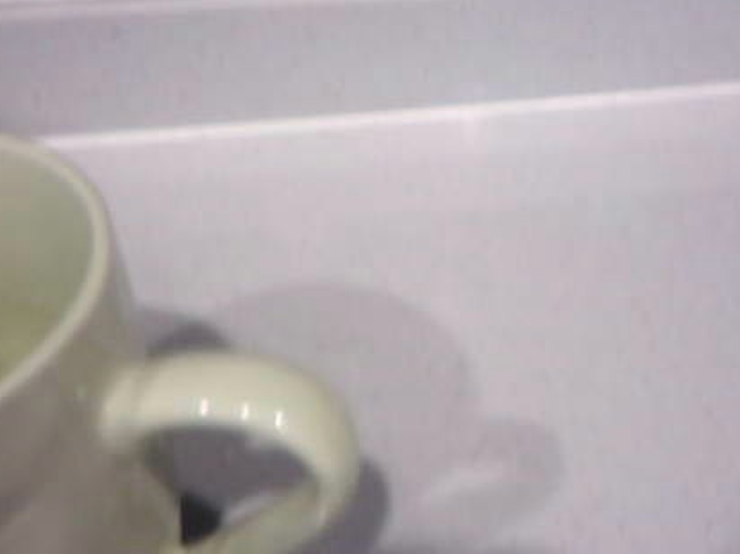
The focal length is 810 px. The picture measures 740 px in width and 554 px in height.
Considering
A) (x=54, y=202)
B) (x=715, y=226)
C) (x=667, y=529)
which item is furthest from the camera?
(x=715, y=226)

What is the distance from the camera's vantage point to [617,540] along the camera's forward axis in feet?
0.622

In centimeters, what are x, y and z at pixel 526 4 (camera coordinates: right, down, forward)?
(6.2, -10.8, 32.2)

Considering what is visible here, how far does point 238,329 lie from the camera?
24.8 cm

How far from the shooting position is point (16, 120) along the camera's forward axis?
324 mm

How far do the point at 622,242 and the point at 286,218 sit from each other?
11.9cm

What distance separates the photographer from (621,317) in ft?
0.816

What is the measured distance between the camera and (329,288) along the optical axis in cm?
26.2

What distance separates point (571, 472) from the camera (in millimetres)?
205

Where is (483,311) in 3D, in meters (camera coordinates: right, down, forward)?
(0.036, 0.011, 0.252)

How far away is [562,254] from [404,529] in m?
0.120

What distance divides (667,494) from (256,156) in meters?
0.201

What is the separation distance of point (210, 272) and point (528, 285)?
0.342ft

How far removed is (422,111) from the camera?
344 mm

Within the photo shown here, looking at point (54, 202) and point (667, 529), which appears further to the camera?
point (667, 529)

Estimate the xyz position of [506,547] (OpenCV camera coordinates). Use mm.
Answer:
(32, 64, 189)

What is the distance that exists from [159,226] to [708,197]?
200 mm

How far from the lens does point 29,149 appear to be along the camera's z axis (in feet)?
0.506

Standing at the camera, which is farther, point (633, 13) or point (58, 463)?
point (633, 13)

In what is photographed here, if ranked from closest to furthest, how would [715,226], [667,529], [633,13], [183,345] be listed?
[667,529] → [183,345] → [715,226] → [633,13]

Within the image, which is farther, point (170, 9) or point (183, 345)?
point (170, 9)

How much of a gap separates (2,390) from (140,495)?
0.045 metres

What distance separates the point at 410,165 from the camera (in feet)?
1.045
